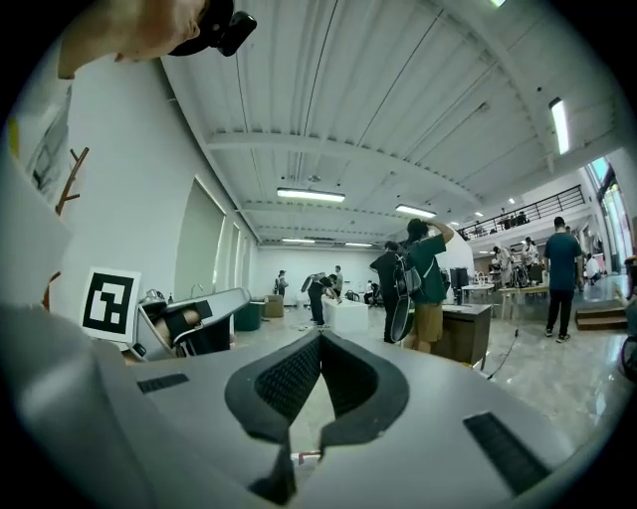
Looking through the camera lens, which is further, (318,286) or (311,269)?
(311,269)

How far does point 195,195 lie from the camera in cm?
182.2

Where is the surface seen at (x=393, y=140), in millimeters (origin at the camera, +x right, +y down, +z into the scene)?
(952, -1535, 1579)

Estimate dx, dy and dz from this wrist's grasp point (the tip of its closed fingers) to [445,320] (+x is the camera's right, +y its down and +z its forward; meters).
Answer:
(1.270, 0.598, 1.101)

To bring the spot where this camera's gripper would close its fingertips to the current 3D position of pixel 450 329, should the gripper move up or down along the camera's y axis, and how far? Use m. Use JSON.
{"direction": "down", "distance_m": 0.674}

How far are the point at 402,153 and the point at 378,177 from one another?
63.5 centimetres

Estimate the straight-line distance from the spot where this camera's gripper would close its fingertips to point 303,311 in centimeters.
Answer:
532.9

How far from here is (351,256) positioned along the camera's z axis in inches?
203.39

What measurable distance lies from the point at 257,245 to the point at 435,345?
487.8 cm

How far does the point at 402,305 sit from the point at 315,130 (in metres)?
2.23

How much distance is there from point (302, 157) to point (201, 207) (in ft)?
5.99

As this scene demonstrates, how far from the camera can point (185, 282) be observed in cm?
174.4

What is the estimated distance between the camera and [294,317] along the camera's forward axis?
4.21 meters

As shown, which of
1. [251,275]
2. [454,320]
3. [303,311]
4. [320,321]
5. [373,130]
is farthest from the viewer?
[303,311]

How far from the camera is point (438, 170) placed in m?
1.97

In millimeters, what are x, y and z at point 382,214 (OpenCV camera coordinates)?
(1669, -1162, 3847)

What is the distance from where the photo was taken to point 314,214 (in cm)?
358.7

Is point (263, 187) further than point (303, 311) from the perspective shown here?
No

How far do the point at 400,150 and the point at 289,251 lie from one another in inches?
155.60

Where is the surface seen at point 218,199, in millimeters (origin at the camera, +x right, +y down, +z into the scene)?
(-1947, -1091, 2423)

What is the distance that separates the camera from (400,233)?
15.694 feet

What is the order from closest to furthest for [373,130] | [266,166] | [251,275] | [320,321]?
[373,130] < [266,166] < [320,321] < [251,275]

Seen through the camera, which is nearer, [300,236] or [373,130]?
[373,130]

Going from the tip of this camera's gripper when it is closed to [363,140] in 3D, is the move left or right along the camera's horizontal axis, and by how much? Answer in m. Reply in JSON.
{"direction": "right", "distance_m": 0.563}

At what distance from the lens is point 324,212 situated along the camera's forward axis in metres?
3.58

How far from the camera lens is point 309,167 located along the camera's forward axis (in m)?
2.21

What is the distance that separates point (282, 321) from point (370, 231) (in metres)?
3.98
